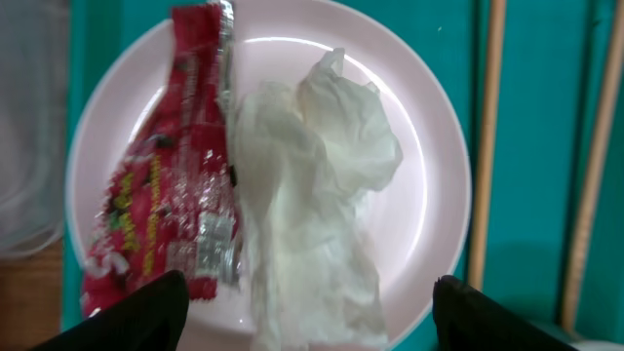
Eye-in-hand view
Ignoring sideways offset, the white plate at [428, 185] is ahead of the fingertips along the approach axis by 3.0 in.
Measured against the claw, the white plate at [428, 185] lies right.
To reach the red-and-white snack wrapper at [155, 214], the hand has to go left.
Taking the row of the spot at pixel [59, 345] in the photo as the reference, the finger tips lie above it.
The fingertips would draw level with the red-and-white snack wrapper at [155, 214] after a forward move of 1.9 in.
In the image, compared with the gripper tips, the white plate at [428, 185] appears higher.
